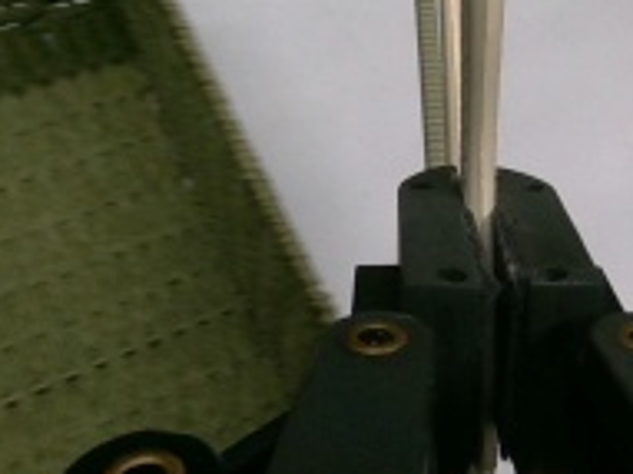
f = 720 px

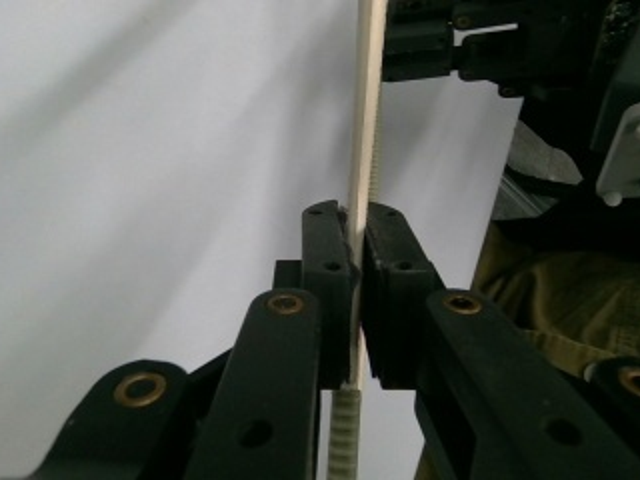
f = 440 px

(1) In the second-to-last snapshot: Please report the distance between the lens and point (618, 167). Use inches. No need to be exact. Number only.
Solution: 16
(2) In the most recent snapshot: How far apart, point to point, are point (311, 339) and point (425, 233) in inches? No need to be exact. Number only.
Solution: 8
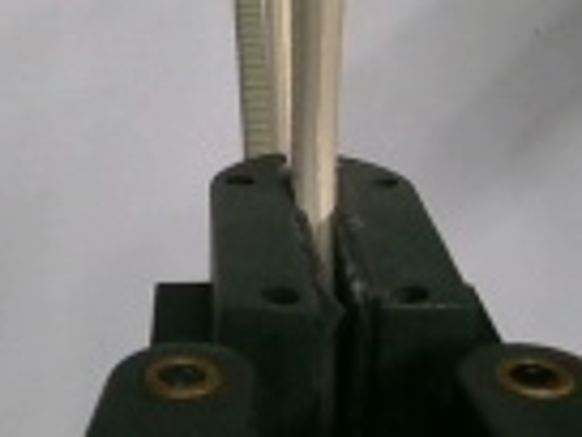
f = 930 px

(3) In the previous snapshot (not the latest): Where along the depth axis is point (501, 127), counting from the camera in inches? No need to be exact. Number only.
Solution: 13
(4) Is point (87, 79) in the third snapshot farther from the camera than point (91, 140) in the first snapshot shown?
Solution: No
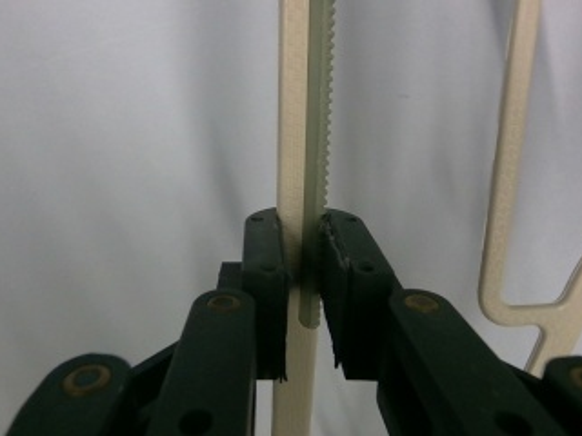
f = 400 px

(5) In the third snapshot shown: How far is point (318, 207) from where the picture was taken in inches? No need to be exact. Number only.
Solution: 4
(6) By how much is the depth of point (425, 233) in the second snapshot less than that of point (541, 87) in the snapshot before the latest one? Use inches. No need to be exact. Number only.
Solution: 3
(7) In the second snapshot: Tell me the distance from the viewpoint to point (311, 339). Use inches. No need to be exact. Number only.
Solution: 3
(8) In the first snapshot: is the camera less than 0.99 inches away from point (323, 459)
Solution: No
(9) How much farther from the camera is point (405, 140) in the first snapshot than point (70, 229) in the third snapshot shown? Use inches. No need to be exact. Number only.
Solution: 5
